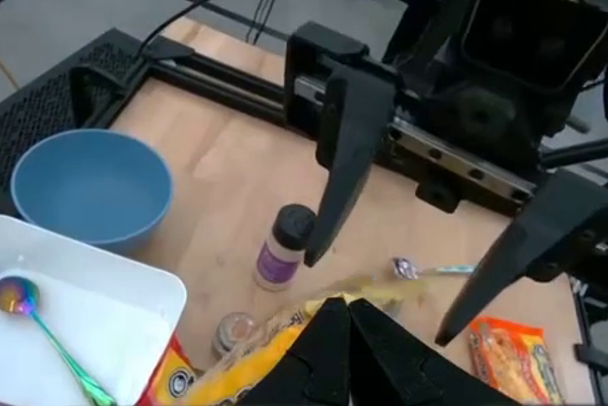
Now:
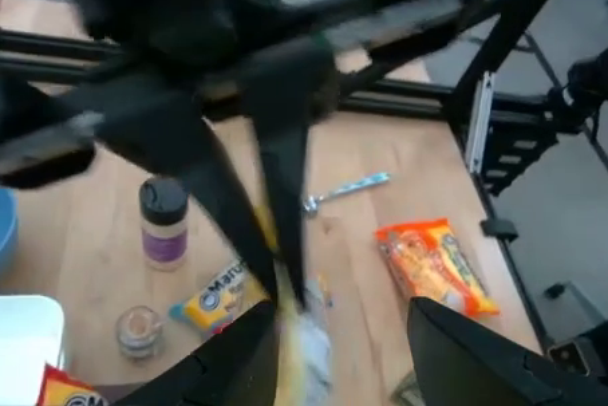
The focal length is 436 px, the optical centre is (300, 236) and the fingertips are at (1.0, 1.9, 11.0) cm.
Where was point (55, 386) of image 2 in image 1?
[172, 356]
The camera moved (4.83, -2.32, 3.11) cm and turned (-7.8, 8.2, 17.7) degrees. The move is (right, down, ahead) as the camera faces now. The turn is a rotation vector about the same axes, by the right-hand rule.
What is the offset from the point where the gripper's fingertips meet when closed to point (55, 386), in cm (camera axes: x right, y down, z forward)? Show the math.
Same point in image 1: (172, 356)
Lens distortion: small
Corrected for the turn = (172, 356) rotated by (7.8, -8.2, -17.7) degrees = (143, 342)
Shift in x = 143 − 55 = 88 px
Pixels from centre = 143 − 300 = -157 px
Depth = (focal length × move right − pixels from centre × move ahead) / shift = (436 × 4.83 − (-157) × 3.11) / 88 = (2105.88 − (-488.27)) / 88 = 2594.15 / 88 = 29.5 cm
Right of the camera ≈ -16.8 cm
Down from the camera ≈ 10.3 cm
From the fingertips = (right, down, depth) − fingertips = (-16.8, 10.3, 29.5) − (1.0, 1.9, 11.0) = (-17.8, 8.4, 18.5) cm
Is that point where the fingertips would close? no
